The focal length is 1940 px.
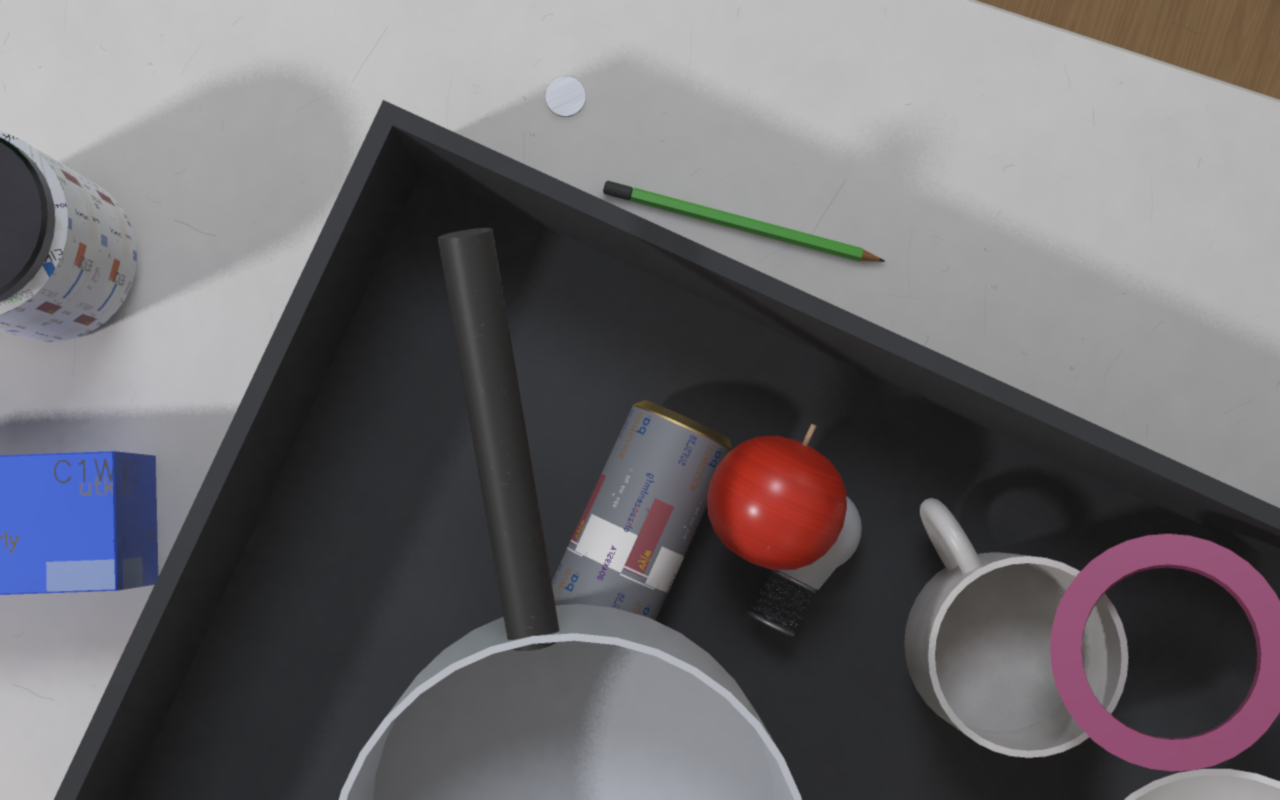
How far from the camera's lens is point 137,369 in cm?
97.1

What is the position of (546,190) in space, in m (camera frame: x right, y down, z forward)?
(-0.041, -0.092, 0.855)

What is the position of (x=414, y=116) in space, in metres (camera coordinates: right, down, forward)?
(-0.100, -0.125, 0.857)

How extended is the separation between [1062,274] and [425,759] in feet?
1.29

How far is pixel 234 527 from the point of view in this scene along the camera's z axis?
91.3 cm

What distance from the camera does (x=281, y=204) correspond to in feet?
3.20

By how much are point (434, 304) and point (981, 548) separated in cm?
29.9

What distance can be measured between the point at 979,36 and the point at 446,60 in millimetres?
270

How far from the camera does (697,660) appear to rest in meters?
0.83

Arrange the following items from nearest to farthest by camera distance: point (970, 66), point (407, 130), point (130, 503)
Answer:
point (407, 130) < point (130, 503) < point (970, 66)

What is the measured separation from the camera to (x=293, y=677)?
960 mm

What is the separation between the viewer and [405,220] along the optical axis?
972mm

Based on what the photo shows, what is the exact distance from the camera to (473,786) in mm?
903

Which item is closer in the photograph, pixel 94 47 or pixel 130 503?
pixel 130 503

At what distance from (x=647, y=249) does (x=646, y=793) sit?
0.832 feet

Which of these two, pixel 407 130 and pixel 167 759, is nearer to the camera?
pixel 407 130

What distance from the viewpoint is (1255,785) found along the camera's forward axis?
86.7 centimetres
